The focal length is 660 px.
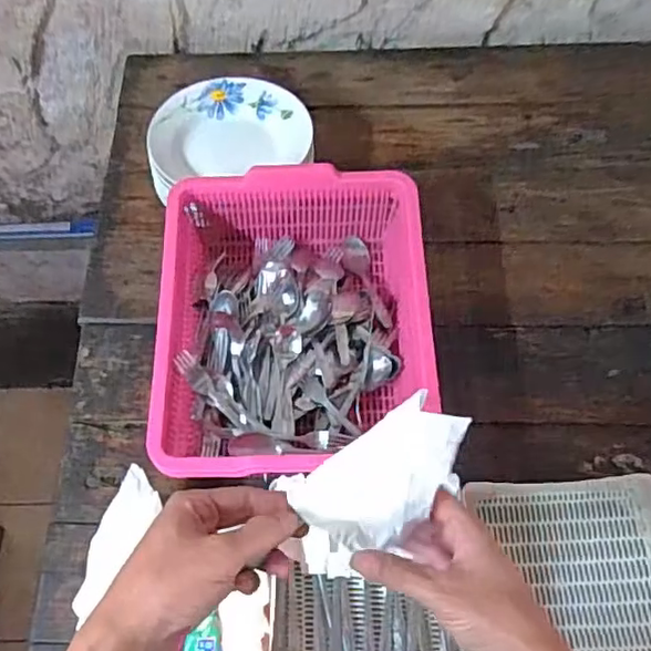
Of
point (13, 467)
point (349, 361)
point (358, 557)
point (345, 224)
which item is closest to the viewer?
point (358, 557)

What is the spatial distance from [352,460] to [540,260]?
583 mm

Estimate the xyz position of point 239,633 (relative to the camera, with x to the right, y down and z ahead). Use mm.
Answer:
(-90, 324, 655)

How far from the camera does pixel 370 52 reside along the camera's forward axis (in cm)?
118.1

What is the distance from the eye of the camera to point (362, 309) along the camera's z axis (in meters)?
0.820

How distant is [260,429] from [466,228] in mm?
418

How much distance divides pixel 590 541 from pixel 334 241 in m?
0.478

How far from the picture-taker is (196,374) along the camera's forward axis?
749mm

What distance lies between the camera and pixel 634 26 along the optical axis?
1.179m

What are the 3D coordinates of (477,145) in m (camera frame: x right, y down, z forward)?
(0.221, -0.261, 1.028)

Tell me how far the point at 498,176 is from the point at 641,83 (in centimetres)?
35.8

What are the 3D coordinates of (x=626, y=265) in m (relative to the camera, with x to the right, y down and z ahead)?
(0.394, -0.075, 0.919)

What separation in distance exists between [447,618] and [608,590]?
0.379 m

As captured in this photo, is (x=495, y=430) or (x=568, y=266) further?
(x=568, y=266)

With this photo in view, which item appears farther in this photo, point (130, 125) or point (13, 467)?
point (13, 467)

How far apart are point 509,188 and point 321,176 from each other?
304mm

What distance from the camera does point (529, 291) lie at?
0.897 metres

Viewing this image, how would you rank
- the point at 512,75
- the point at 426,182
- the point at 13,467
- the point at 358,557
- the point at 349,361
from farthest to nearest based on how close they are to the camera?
1. the point at 13,467
2. the point at 512,75
3. the point at 426,182
4. the point at 349,361
5. the point at 358,557

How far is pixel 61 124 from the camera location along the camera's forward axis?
1.350 meters

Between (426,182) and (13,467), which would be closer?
(426,182)

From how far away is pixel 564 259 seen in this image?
3.041ft

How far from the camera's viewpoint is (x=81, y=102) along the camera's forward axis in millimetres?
1290

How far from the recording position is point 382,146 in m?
1.016
